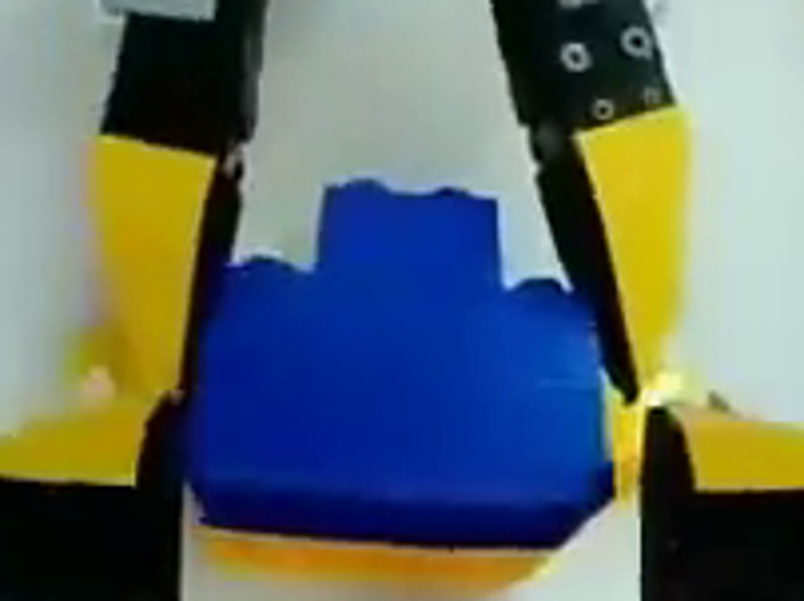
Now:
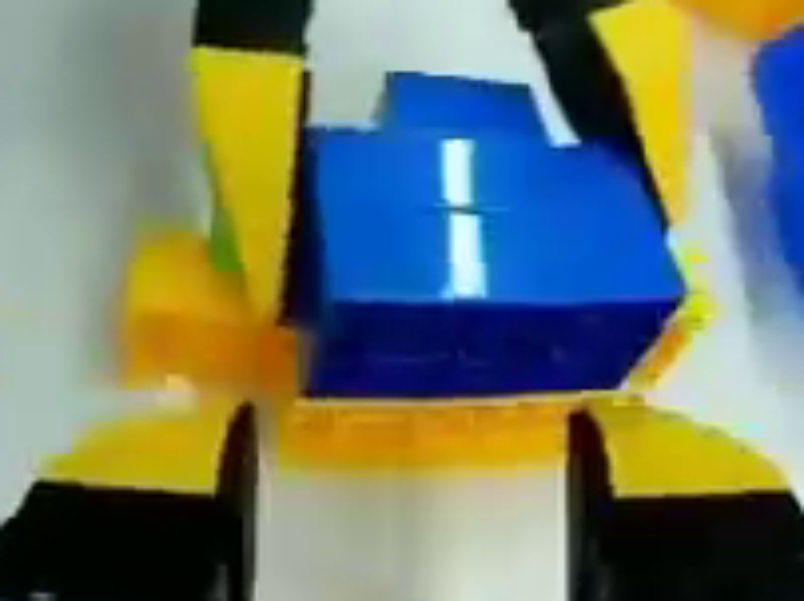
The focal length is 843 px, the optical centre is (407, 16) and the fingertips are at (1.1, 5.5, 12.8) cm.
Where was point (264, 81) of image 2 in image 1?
[168, 186]
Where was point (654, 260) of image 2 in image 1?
[582, 446]
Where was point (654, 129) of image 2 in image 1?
[636, 276]
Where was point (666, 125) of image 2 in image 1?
[654, 271]
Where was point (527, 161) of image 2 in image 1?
[461, 313]
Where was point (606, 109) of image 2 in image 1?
[587, 245]
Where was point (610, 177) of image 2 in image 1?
[565, 334]
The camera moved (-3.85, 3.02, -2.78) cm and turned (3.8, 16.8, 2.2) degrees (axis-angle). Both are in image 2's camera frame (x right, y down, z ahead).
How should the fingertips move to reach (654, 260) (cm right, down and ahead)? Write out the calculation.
Same point in image 1: (582, 446)
Lens distortion: too large to triangulate
Estimated depth: about 13.6 cm
Right of the camera: about 4.2 cm
Down from the camera: about 4.2 cm
Offset = (right, down, depth) - fingertips = (4.2, 4.2, 13.6) - (1.1, 5.5, 12.8) = (3.1, -1.3, 0.8) cm
Would the fingertips close on that exact spot? maybe
